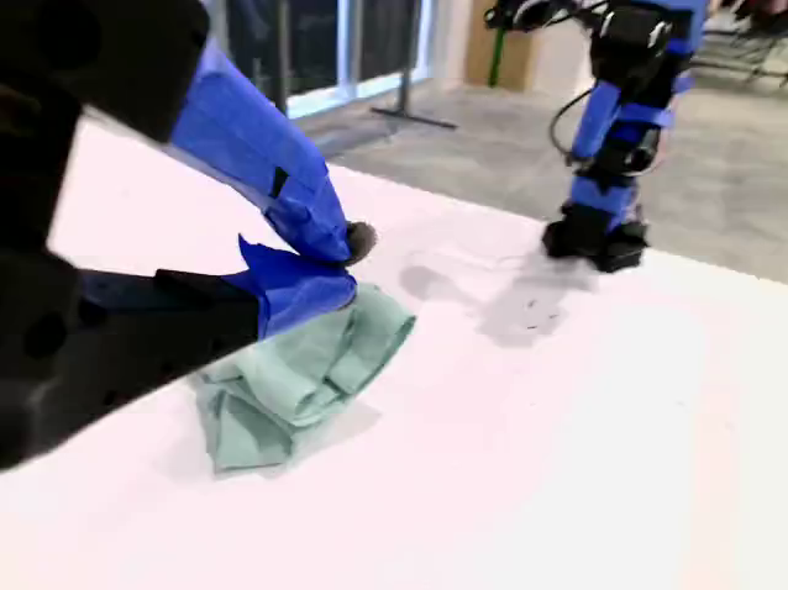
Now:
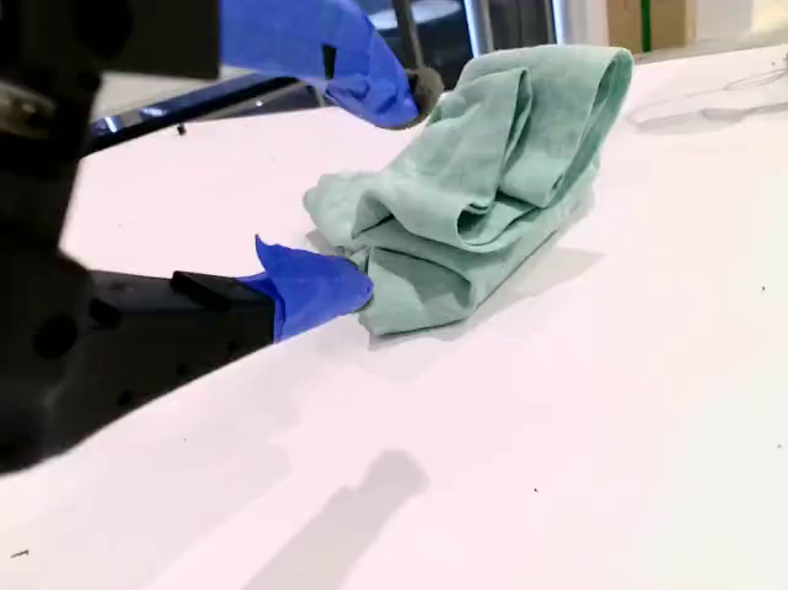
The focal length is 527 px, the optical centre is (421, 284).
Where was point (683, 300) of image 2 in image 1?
[470, 368]
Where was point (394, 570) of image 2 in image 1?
[279, 569]
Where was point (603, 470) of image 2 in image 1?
[401, 500]
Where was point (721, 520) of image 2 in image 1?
[453, 530]
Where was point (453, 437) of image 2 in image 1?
[317, 476]
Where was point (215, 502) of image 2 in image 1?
[151, 527]
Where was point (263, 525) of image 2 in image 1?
[190, 543]
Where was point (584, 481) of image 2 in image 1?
[390, 508]
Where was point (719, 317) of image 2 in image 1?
[486, 385]
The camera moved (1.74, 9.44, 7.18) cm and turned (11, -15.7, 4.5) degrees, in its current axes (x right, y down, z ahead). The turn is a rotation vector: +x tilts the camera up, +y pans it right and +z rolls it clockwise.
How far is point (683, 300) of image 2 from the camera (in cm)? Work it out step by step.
Match in image 1: (470, 368)
Lens distortion: too large to triangulate
Depth by eye ≈ 19.2 cm
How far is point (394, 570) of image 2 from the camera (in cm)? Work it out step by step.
Match in image 1: (279, 569)
Lens distortion: too large to triangulate
Depth by eye ≈ 11.9 cm
